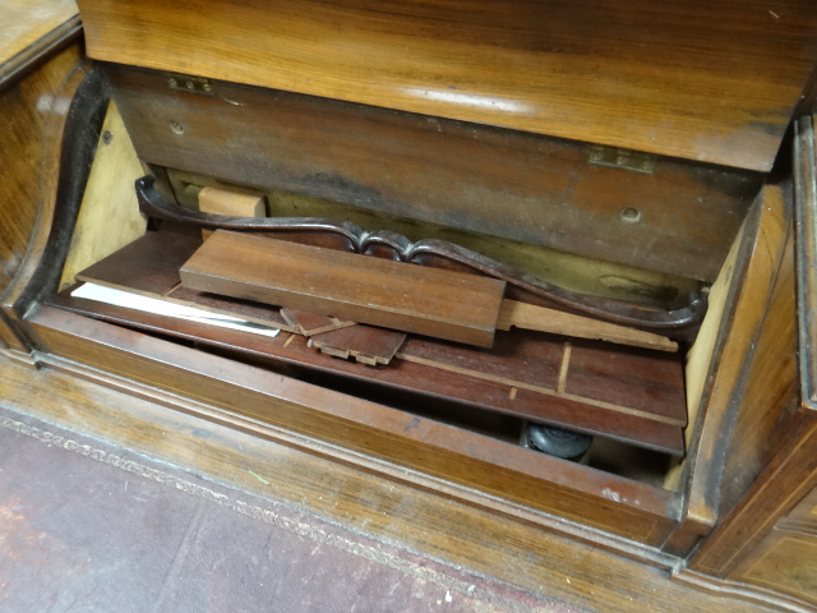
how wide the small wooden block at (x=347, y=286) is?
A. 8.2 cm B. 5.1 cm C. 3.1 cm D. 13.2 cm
B. 5.1 cm
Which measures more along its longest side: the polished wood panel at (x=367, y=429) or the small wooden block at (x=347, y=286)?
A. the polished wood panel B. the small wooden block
A. the polished wood panel
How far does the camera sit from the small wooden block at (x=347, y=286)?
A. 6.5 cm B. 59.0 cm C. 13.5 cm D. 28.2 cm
B. 59.0 cm
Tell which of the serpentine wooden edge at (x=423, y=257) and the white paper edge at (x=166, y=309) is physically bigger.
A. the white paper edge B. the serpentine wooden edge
B. the serpentine wooden edge
